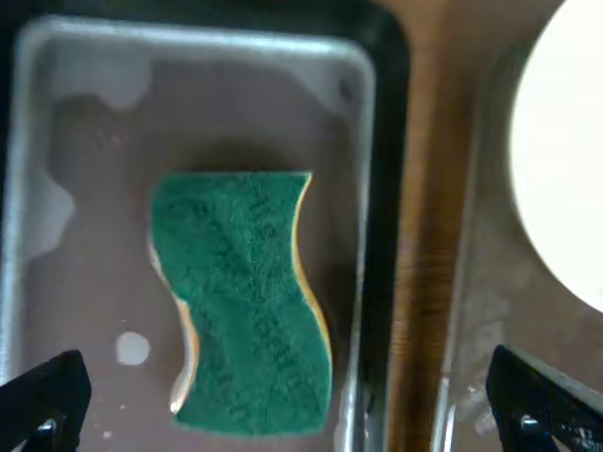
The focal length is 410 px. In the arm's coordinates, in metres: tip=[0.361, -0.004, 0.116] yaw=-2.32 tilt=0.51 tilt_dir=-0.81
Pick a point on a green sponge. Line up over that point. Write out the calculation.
Green sponge: at (255, 376)
Where the gripper would land: (283, 314)
Error right in the image ≈ -0.012 m
Error up in the image ≈ -0.028 m
Image right, in the arm's axes = (cos(yaw), sin(yaw)) = (cos(-2.32), sin(-2.32)) = (-0.681, -0.732)
Image up, in the arm's axes = (-sin(yaw), cos(yaw)) = (0.732, -0.681)
Move = error right × image right + error up × image up = -0.012 × (-0.681, -0.732) + (-0.028) × (0.732, -0.681) = (-0.012, 0.028) m
New position = tip + move = (0.361, -0.004) + (-0.012, 0.028) = (0.349, 0.024) m
Length of the move = √((-0.012)² + 0.028²) = 0.030 m
Lined up already (within 0.02 m)? 0.030 ≥ 0.02, so no
